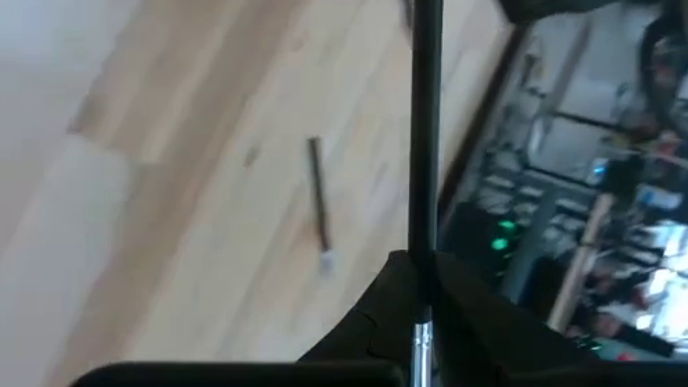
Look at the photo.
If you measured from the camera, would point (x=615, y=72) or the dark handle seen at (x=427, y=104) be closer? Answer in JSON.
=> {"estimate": "dark handle seen at (x=427, y=104)"}
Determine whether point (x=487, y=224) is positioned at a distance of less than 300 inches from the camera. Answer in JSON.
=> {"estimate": true}
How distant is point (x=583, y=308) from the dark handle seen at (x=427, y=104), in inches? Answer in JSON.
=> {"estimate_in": 134.3}
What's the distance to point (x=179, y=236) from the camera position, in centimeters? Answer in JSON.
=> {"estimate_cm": 26.5}
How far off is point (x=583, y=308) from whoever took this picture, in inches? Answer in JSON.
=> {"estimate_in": 117.4}
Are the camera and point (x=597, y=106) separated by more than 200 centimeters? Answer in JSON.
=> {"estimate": true}
